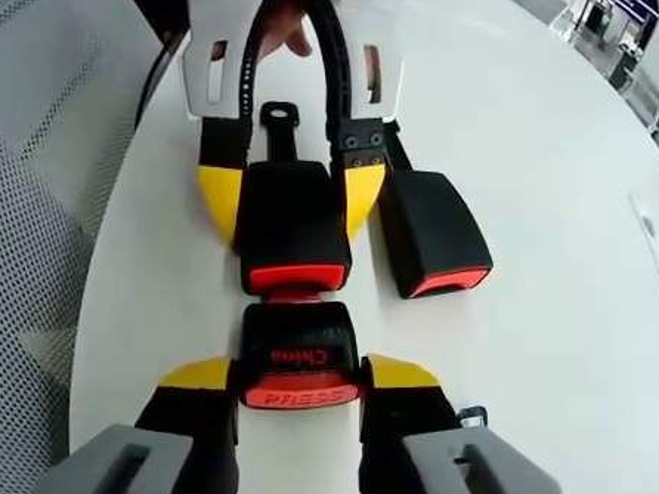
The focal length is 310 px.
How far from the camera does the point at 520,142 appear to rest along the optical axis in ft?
0.884

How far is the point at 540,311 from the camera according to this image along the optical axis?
7.17 inches

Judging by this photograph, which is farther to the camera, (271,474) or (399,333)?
(399,333)

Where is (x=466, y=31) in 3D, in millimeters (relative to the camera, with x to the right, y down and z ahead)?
(244, -349, 396)

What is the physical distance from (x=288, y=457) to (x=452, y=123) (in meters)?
0.280

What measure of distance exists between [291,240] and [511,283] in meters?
0.154

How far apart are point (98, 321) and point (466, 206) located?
212 mm

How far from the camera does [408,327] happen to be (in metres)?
0.160

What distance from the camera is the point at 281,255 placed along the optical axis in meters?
0.133

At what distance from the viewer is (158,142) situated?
0.192 metres

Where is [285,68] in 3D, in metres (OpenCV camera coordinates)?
(-0.036, -0.166, 0.257)

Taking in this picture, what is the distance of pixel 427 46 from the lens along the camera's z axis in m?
0.330

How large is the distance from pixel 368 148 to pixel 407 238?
48 millimetres

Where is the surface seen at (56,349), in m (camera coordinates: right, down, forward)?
(-0.148, 0.061, 0.118)

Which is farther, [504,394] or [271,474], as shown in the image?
[504,394]

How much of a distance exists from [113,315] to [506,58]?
577mm

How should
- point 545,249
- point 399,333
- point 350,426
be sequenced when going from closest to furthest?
point 350,426
point 399,333
point 545,249

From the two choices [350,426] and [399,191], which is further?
[399,191]

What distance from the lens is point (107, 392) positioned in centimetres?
11.1

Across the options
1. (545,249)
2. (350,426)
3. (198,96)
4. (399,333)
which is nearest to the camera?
(198,96)

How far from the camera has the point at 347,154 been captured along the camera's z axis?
141 millimetres

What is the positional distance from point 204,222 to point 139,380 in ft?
0.311

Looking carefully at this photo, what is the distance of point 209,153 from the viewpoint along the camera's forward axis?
0.412ft
